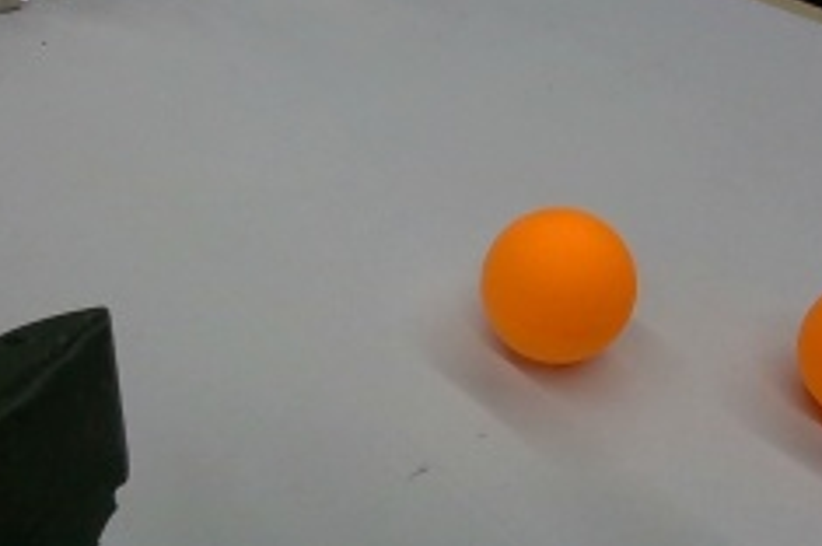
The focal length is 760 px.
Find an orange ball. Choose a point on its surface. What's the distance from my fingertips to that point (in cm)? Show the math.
Where the fingertips would meet: at (485, 333), depth ≈ 11.2 cm
Orange ball: at (557, 285), depth ≈ 18.3 cm
Ahead = object depth − fingertip depth = 18.3 − 11.2 = 7.1 cm
Right of the fingertips ≈ 2.3 cm
Down from the fingertips ≈ -0.8 cm
Total distance = √(ahead² + right² + down²) = √(7.1² + 2.3² + (-0.8)²) = 7.5 cm
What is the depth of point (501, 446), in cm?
18.5
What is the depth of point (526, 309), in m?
0.186
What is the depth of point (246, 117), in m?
0.285
